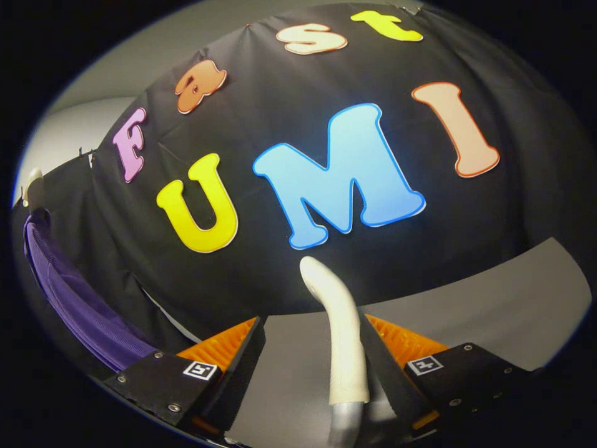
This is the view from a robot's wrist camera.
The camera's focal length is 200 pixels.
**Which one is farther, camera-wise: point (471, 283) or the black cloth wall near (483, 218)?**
The black cloth wall near (483, 218).

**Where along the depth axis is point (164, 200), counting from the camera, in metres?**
0.624 m.

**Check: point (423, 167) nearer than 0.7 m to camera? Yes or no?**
Yes.

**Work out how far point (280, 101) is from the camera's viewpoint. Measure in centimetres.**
42.7 cm.

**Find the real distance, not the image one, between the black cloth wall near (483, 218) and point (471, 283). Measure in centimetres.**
30.8 cm.

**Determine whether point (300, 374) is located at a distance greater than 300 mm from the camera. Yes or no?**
No.

